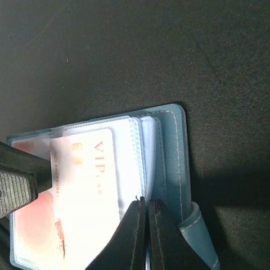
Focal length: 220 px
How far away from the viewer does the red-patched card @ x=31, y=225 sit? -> I'd say 0.149 meters.
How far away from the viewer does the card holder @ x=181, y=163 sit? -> I'd say 0.089 meters.
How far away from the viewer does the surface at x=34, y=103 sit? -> I'd say 0.172 meters.
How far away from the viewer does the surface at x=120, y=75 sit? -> I'd say 0.116 meters.
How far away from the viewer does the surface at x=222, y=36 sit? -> I'd say 0.084 meters.
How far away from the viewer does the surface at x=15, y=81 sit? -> I'd say 0.191 meters.
